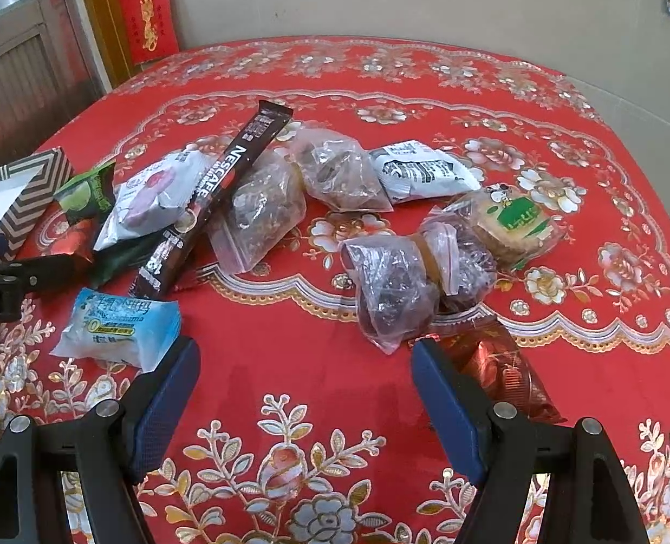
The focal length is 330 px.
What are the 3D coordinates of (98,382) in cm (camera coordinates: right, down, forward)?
(-12.5, 6.2, 14.0)

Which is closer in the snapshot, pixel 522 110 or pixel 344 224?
pixel 344 224

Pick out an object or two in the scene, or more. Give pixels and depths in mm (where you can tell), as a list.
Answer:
- blue packet (119, 323): 136 mm
- green-labelled cookie pack (509, 221): 175 mm
- red flowered cloth (309, 448): 127 mm
- box (11, 199)
- red foil packet (499, 372): 105 mm

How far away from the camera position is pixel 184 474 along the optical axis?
11.6 cm

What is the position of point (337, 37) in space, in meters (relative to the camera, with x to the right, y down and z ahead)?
(0.015, -0.440, 0.517)

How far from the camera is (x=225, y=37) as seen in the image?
22.35 inches

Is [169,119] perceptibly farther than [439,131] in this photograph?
Yes

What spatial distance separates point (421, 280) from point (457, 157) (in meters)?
0.162

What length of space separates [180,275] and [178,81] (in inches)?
16.14

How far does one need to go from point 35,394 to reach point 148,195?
145 millimetres

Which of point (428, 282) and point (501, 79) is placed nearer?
point (428, 282)

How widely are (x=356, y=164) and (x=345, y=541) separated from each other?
0.197 meters

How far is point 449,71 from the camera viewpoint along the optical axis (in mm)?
392

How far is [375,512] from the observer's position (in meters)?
0.108

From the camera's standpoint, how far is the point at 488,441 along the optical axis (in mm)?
67

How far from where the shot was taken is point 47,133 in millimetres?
494

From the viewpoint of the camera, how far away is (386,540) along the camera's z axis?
100mm

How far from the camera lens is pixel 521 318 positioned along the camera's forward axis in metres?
0.160
